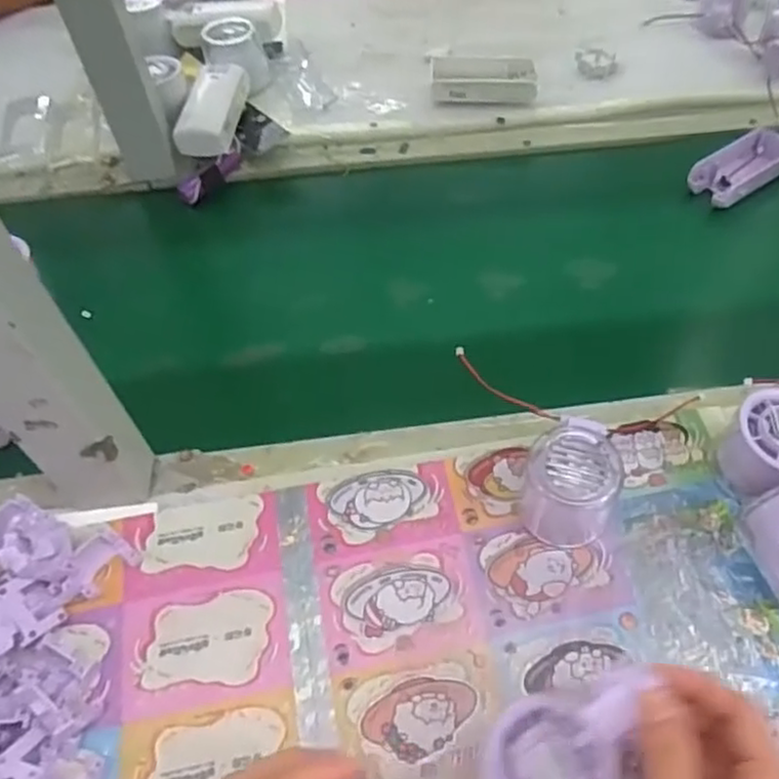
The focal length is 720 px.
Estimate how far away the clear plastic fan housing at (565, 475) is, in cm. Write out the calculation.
Edges: (571, 418), (571, 547)
Real size ≈ 8.0 cm
Size in the image = 547 - 418 = 129 px
Depth = focal length · real size / size in the image = 720 · 8.0 / 129 = 44.7 cm
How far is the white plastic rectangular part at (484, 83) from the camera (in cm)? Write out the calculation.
Edges: (431, 80), (537, 82)
Real size ≈ 10.6 cm
Size in the image = √((537 - 431)² + (82 - 80)²) = 106 px
Depth = focal length · real size / size in the image = 720 · 10.6 / 106 = 72.0 cm
